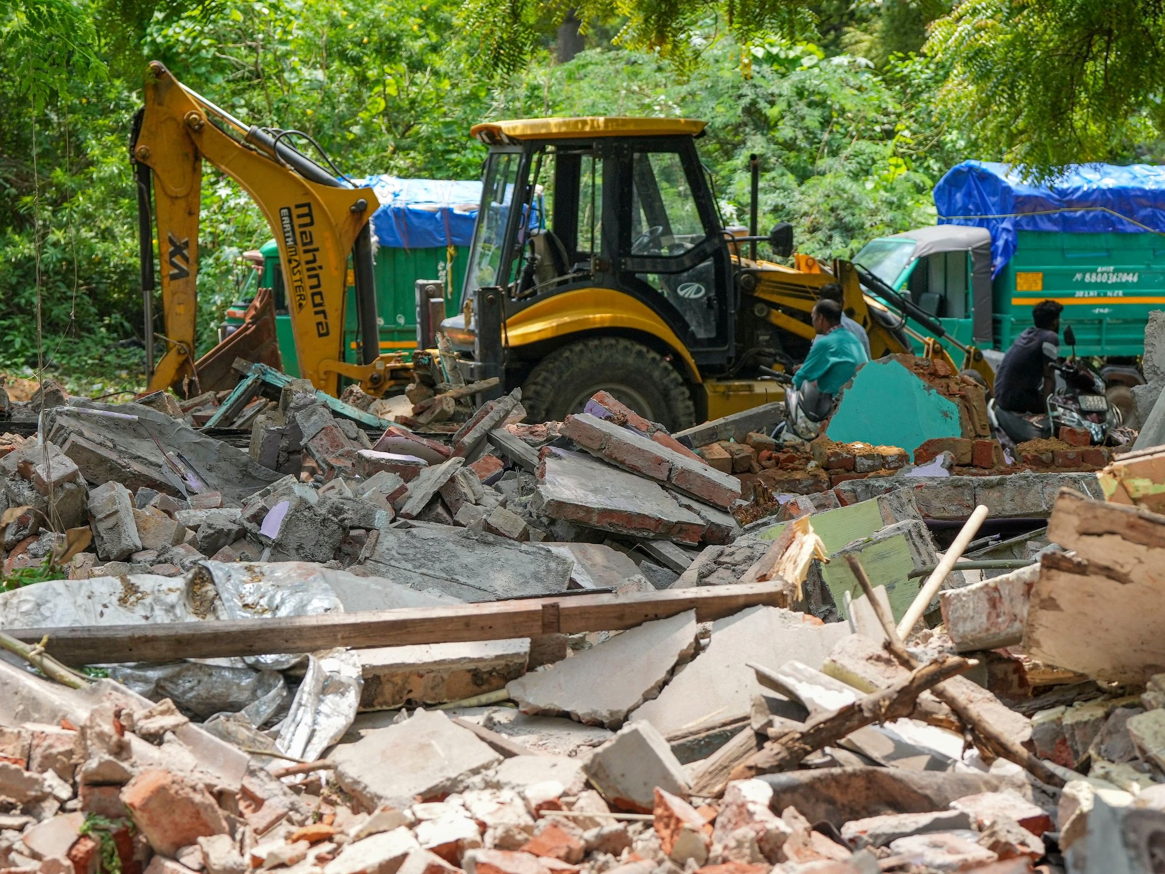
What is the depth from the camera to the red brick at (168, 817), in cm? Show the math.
Opposite edges: (146, 769), (194, 843)
Physical size across the line of sight ≈ 23.0 cm
Size in pixels = √((194 - 146)² + (843 - 769)²) = 88 px
Focal length ≈ 1440 px
Distance from the camera = focal length · physical size / size in pixels = 1440 · 23.0 / 88 = 376.4 cm
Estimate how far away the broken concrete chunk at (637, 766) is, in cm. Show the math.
Opposite edges: (627, 725), (683, 796)
Physical size across the line of sight ≈ 25.9 cm
Size in pixels = √((683 - 627)² + (796 - 725)²) = 90 px
Distance from the camera = focal length · physical size / size in pixels = 1440 · 25.9 / 90 = 414.4 cm
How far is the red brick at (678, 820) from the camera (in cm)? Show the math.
Opposite edges: (678, 796), (678, 862)
Physical size across the line of sight ≈ 17.4 cm
Size in pixels = 862 - 796 = 66 px
Distance from the camera = focal length · physical size / size in pixels = 1440 · 17.4 / 66 = 379.6 cm
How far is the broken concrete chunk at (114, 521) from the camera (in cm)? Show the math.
Opposite edges: (104, 483), (121, 560)
Physical size across the line of sight ≈ 38.1 cm
Size in pixels = √((121 - 104)² + (560 - 483)²) = 79 px
Distance from the camera = focal length · physical size / size in pixels = 1440 · 38.1 / 79 = 694.5 cm
